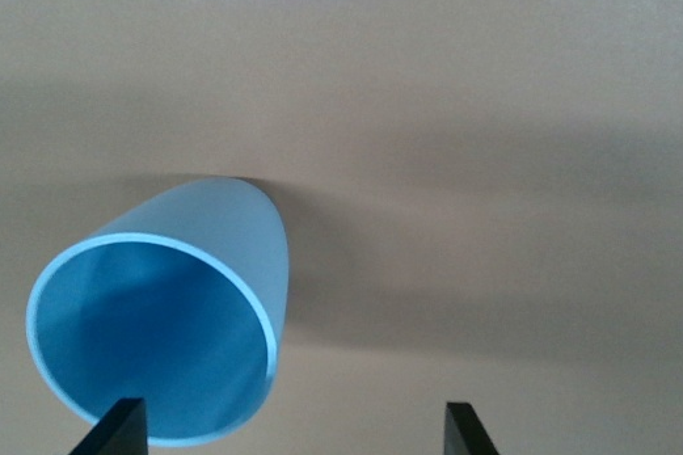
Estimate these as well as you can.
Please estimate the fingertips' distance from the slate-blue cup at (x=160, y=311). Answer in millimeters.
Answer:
roughly 91 mm
